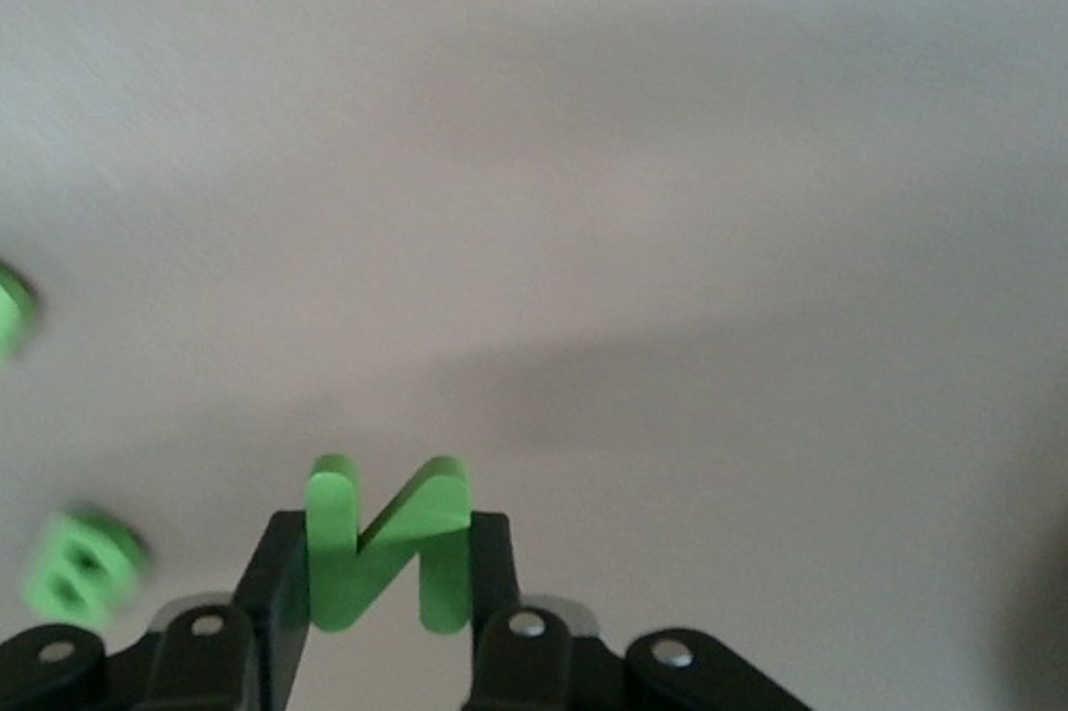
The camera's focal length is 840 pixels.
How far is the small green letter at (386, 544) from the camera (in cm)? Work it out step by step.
Physical size ≈ 2.9 cm
Endpoints: (308, 544), (467, 544)
Size in the image = 467 - 308 = 159 px
Depth = focal length * physical size / size in the image = 840 * 2.9 / 159 = 15.3 cm
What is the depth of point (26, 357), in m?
0.227
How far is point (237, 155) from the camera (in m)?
0.213
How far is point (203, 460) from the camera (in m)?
0.233
